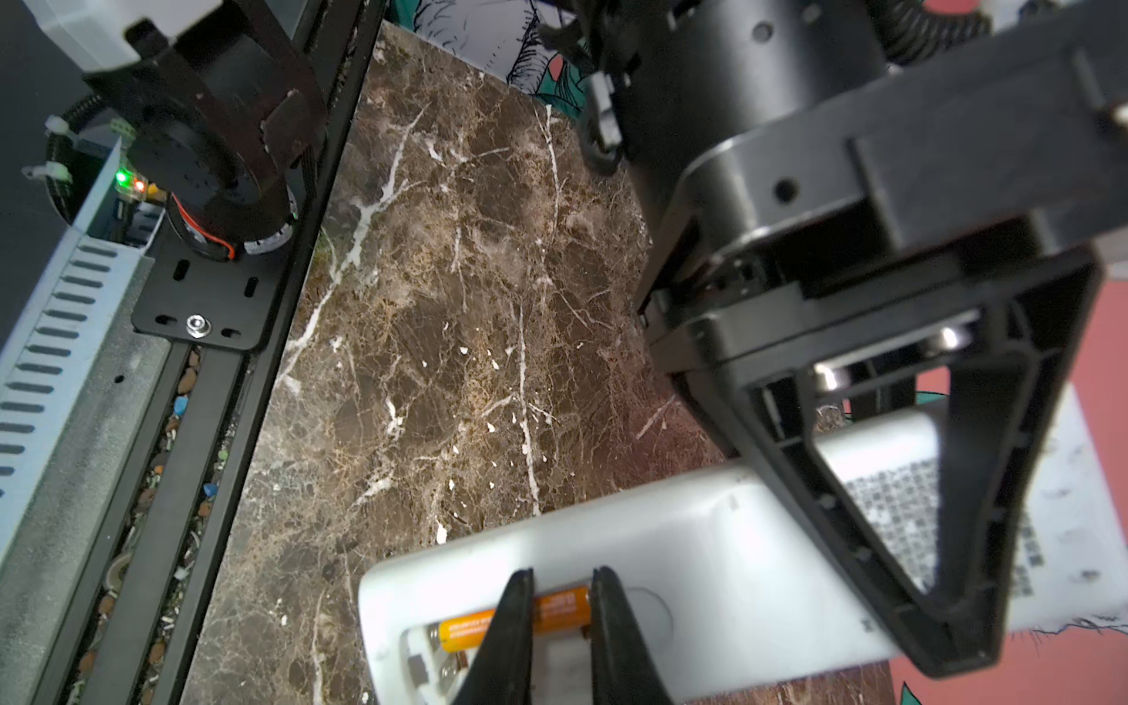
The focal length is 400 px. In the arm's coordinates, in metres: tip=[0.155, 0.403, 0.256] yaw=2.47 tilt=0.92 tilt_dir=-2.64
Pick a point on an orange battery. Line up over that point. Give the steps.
Orange battery: at (561, 610)
Spot straight below the gripper: (548, 588)
Error right in the picture ~ 0.004 m
Error up in the picture ~ -0.005 m
Picture right, in the arm's axes = (cos(yaw), sin(yaw)) = (cos(2.47), sin(2.47)) = (-0.783, 0.622)
Picture up, in the arm's axes = (-sin(yaw), cos(yaw)) = (-0.622, -0.783)
Move = error right * picture right + error up * picture up = 0.004 * (-0.783, 0.622) + (-0.005) * (-0.622, -0.783) = (0.000, 0.006) m
Goal = tip + move = (0.155, 0.403) + (0.000, 0.006) = (0.155, 0.409) m
Distance to move = sqrt(0.000**2 + 0.006**2) = 0.006 m
Already lined up (within 0.02 m)? 0.006 < 0.02, so yes
